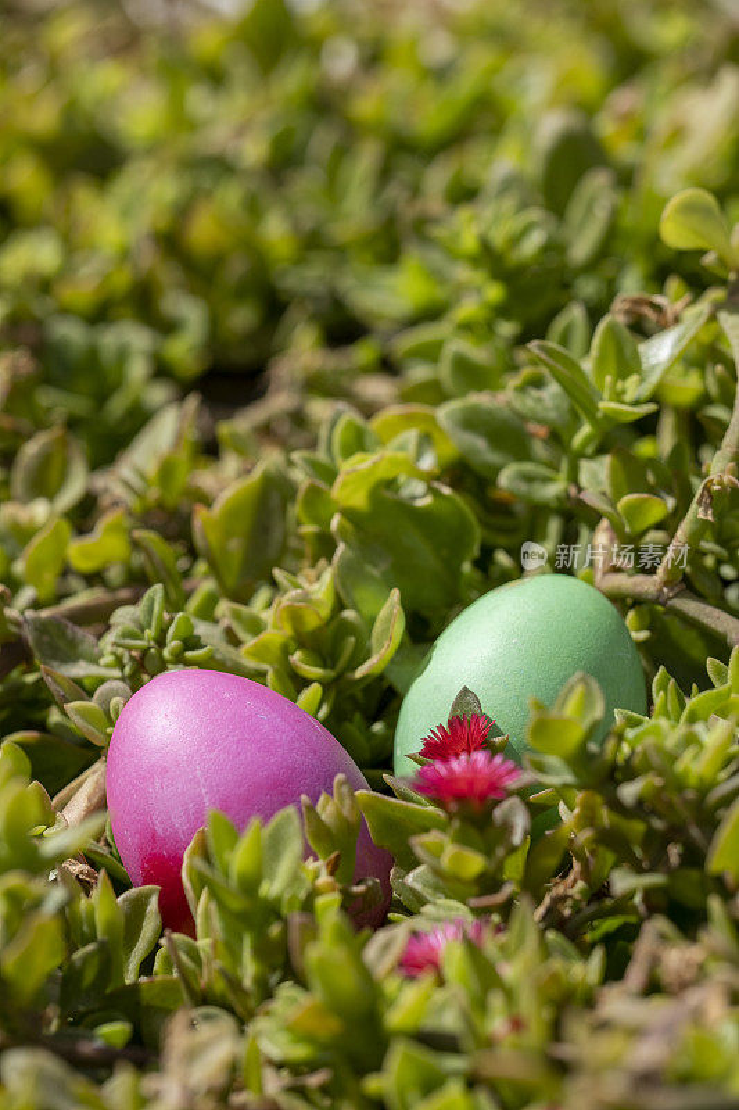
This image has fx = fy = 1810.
Question: Which is closer to where the photo was taken from, the green leaf at (244, 530) or the easter egg at (212, 772)?
Answer: The easter egg.

Question: Looking at this picture, how long is the green leaf at (244, 530)?
Answer: 2.9 centimeters.

Question: What's the actual width across the easter egg at (212, 772)?
Answer: 4.3 centimeters.

Question: Roughly how long would you say the red flower at (466, 779) is?
Answer: 1.8 centimeters.

